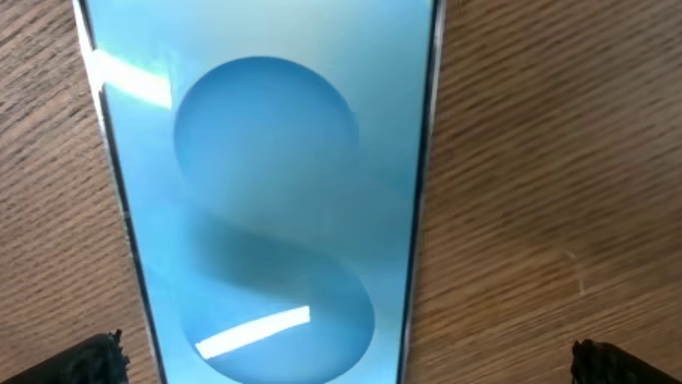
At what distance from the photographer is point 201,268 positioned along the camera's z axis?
120 millimetres

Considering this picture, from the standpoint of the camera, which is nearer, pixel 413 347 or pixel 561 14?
pixel 561 14

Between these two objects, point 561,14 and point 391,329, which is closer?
point 561,14

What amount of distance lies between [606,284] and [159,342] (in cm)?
12.5

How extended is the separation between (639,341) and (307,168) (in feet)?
0.39

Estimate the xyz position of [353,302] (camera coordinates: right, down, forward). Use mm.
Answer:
(3, 29, 125)

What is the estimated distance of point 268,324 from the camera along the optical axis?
0.13 metres

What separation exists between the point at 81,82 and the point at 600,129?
119mm

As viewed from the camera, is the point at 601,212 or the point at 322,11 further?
the point at 601,212

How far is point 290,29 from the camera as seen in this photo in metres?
0.10

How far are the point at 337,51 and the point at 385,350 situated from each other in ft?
0.27

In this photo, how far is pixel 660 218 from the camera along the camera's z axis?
0.12 meters

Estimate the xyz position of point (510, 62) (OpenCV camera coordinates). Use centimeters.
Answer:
(3.7, -2.9, 10.5)

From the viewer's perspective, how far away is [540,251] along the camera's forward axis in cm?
12.9

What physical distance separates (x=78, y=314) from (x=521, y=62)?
0.13 meters

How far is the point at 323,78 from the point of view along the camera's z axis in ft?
0.32

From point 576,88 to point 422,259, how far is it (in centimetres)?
5.7

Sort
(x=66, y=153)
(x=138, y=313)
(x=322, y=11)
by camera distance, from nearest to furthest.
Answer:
(x=322, y=11)
(x=66, y=153)
(x=138, y=313)

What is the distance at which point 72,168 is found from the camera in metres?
0.12

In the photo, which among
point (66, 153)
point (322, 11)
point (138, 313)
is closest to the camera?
point (322, 11)

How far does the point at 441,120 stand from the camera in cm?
11.2

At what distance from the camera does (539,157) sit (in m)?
0.12

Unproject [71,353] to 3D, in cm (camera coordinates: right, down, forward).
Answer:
(-4.5, 2.7, 8.2)
